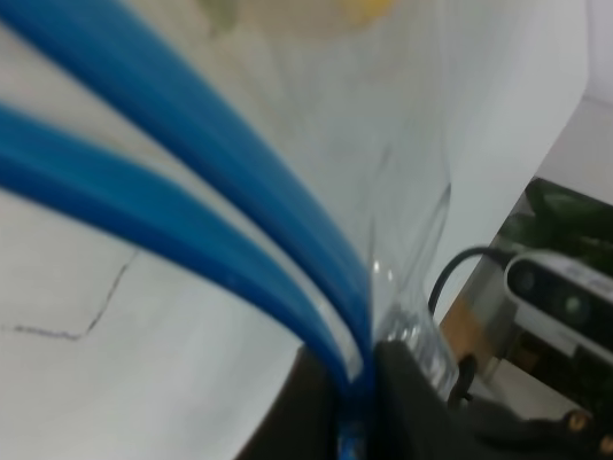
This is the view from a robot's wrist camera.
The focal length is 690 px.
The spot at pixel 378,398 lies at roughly 10.8 centimeters from the camera.
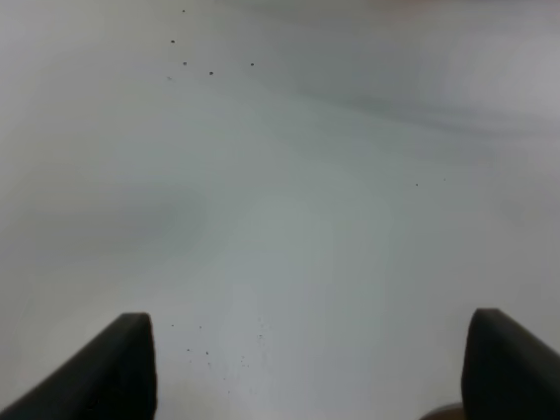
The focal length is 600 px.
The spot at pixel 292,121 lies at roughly 45.0 centimeters from the camera.
